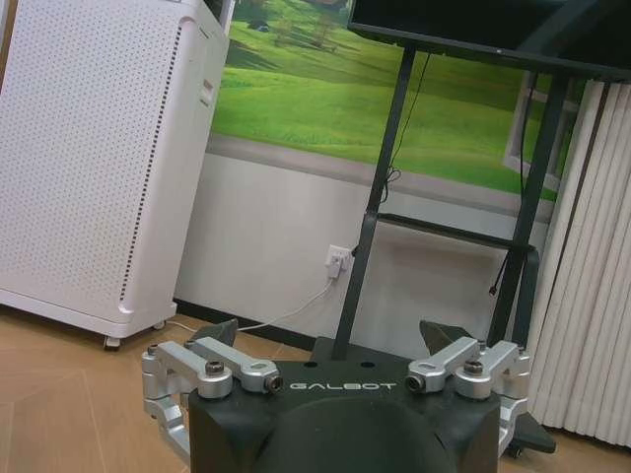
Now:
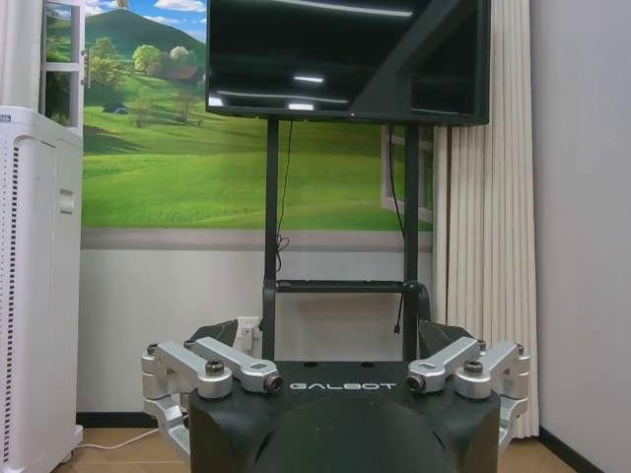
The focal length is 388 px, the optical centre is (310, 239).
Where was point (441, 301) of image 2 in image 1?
[550, 273]
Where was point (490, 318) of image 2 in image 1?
[604, 305]
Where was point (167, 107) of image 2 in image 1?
[305, 30]
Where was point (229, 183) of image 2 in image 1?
[349, 113]
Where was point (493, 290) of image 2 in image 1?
[616, 274]
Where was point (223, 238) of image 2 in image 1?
[332, 166]
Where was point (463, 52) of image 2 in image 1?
out of view
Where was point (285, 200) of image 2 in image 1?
[402, 140]
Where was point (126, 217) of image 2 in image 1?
[248, 130]
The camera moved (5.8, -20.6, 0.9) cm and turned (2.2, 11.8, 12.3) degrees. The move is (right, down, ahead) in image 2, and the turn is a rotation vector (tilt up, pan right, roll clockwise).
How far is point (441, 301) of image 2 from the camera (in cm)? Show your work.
In image 1: (550, 273)
Lens distortion: small
With the camera's turn undone = (550, 273) rotated by (-2.2, -11.8, -12.3) degrees = (455, 245)
Disparity in y = 245 - 301 = -56 px
Pixels from centre = 245 - 239 = 6 px
Depth = (focal length * move down - pixels from centre * move ahead) / disparity = (388 * (-20.6) - 6 * 0.9) / (-56) = (-7992.8 - 5.4) / (-56) = -7998.2 / (-56) = 142.8 cm
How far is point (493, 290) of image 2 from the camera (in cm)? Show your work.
In image 1: (616, 274)
Lens distortion: small
With the camera's turn undone = (616, 274) rotated by (-2.2, -11.8, -12.3) degrees = (506, 234)
Disparity in y = 234 - 290 = -56 px
Pixels from centre = 234 - 239 = -5 px
Depth = (focal length * move down - pixels from centre * move ahead) / disparity = (388 * (-20.6) - (-5) * 0.9) / (-56) = (-7992.8 - (-4.5)) / (-56) = -7988.3 / (-56) = 142.6 cm
